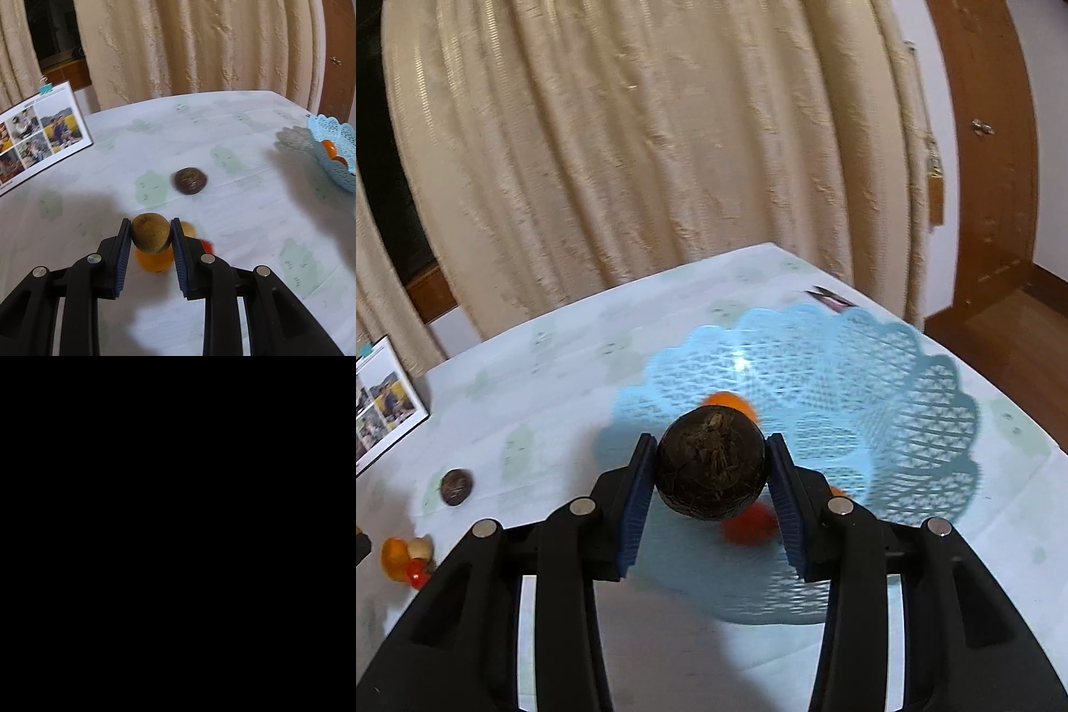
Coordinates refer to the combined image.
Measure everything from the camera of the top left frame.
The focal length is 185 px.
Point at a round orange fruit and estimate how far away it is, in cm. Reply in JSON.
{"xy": [154, 262], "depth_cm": 14.5}
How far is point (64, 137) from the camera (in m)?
0.33
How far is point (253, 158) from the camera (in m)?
0.26
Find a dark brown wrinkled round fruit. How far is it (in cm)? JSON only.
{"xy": [191, 181], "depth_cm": 21.9}
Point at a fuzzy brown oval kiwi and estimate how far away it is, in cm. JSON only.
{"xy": [150, 234], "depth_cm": 10.5}
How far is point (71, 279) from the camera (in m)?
0.06
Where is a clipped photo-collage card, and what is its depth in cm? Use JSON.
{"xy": [23, 141], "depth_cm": 28.8}
